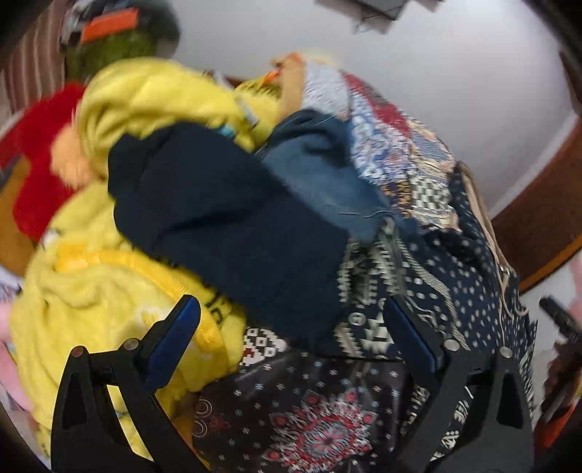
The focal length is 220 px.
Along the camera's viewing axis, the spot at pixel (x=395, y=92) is 99.7 centimetres out.
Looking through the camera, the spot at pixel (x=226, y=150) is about 16.4 centimetres away.
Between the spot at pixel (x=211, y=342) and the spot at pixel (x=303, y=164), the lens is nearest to the spot at pixel (x=211, y=342).
